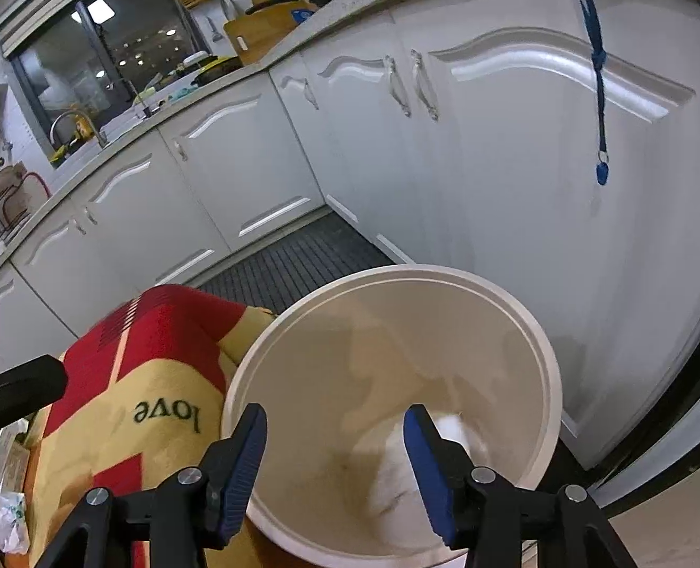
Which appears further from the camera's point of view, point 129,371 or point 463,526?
point 129,371

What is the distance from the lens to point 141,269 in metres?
1.222

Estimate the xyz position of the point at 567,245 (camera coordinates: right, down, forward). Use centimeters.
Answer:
(24.5, -5.2, 30.9)

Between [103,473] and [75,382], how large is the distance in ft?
0.509

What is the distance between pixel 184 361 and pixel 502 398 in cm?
30.7

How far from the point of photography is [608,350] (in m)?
0.295

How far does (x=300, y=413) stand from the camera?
33.1cm

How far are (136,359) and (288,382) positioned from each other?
154 mm

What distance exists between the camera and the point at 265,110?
1.125 metres

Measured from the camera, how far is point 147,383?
0.202m

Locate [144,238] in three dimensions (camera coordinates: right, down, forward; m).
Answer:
(-0.846, -0.219, 1.165)

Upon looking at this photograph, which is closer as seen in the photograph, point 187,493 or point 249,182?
point 187,493

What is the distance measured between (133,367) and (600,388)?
1.747 feet

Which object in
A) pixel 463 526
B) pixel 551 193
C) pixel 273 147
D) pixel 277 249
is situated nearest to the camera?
pixel 463 526

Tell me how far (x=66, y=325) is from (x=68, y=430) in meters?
1.460

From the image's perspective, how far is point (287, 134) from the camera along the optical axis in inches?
47.72

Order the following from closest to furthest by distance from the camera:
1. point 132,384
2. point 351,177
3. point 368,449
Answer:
point 132,384 < point 368,449 < point 351,177

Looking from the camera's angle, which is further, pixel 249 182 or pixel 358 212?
pixel 249 182

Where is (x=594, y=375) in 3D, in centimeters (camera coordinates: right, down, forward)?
(32.8, 10.5, 33.3)

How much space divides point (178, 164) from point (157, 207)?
0.195 metres

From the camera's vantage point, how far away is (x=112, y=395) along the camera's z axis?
0.671 feet

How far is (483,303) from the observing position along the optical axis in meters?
0.272

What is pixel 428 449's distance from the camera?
0.288 ft
